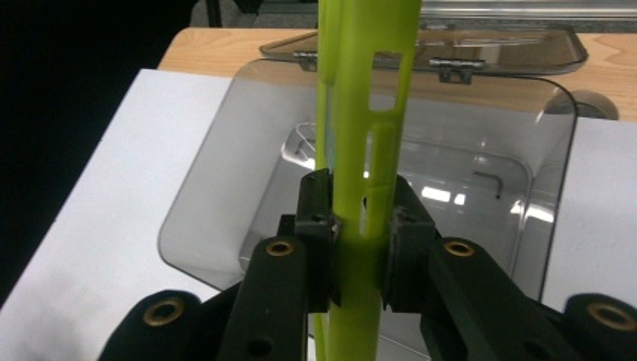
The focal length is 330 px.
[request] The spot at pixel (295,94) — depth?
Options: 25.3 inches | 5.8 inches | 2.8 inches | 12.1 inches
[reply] 12.1 inches
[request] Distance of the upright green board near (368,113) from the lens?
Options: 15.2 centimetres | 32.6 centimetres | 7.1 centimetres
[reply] 7.1 centimetres
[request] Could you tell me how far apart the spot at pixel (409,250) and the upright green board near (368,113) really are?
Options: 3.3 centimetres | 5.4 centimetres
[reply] 3.3 centimetres
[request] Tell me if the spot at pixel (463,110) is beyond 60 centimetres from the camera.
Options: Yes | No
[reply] No
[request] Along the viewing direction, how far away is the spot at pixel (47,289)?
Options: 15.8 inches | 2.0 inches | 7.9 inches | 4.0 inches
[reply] 15.8 inches
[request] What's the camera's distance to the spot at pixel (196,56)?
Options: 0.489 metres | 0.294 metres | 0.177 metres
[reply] 0.489 metres
